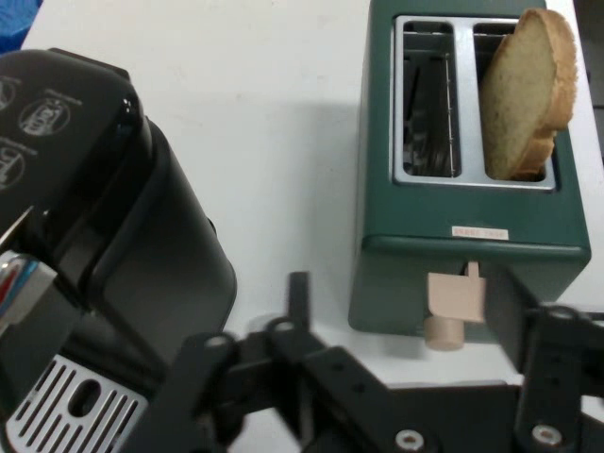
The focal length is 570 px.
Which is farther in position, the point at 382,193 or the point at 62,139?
the point at 382,193

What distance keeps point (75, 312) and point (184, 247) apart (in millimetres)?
88

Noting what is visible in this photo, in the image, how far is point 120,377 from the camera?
1.366ft

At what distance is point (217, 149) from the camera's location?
55.4cm

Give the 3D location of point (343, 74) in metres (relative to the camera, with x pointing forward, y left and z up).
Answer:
(0.596, -0.042, 0.158)

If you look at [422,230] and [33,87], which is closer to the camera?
[33,87]

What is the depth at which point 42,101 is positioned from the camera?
0.262m

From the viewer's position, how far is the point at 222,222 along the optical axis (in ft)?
1.680

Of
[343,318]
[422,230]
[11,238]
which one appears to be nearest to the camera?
[11,238]

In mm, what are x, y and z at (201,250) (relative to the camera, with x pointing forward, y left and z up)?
(379, 67, -16)

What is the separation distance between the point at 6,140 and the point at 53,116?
0.022 metres

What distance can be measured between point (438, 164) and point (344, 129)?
16.9 cm

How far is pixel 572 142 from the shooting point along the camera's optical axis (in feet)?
1.710

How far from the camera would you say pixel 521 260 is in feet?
1.033

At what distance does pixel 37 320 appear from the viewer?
0.249m

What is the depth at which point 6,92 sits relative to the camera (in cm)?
26.4

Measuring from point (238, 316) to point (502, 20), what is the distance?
296mm

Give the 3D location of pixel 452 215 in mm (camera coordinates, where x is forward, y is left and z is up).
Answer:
(323, -85, 6)

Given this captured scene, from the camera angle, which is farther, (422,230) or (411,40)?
(411,40)

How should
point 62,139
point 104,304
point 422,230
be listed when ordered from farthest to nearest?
point 422,230 → point 104,304 → point 62,139

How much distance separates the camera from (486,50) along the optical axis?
0.414 m

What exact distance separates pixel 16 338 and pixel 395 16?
32.2cm

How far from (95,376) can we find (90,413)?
0.026 metres
